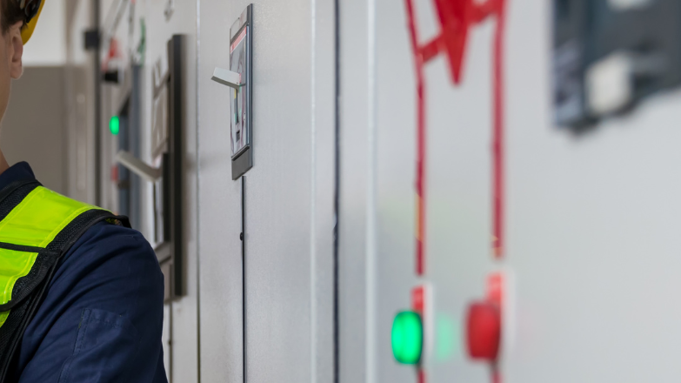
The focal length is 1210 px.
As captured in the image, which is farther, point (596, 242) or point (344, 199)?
point (344, 199)

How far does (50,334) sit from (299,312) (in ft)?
0.94

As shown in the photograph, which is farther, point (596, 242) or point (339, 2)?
point (339, 2)

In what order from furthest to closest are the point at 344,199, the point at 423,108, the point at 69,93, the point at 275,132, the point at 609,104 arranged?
the point at 69,93
the point at 275,132
the point at 344,199
the point at 423,108
the point at 609,104

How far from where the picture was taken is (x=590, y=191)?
0.71 m

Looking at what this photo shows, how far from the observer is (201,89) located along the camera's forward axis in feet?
6.88

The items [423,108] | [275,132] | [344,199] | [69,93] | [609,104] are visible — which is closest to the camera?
[609,104]

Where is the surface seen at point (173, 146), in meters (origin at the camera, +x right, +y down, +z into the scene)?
(-0.32, -0.09, 2.33)

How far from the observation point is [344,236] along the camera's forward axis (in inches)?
48.1

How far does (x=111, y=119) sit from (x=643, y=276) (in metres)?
2.61

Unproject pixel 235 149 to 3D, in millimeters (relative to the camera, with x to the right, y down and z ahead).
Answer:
(-154, -61, 1760)

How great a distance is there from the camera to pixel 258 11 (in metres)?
1.64

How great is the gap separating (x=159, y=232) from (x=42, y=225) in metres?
1.08

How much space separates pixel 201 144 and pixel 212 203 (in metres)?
0.17

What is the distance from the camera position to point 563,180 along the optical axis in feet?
2.42

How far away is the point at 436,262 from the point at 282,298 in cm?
55

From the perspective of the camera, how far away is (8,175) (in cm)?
152

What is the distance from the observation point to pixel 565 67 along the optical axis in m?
0.73

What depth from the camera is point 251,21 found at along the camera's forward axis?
5.51ft

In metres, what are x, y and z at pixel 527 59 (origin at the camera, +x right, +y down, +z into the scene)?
(0.12, -0.08, 0.80)

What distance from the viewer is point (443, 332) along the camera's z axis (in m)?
0.93

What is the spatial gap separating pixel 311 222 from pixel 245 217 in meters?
0.40

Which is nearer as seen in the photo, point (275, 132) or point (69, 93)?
point (275, 132)
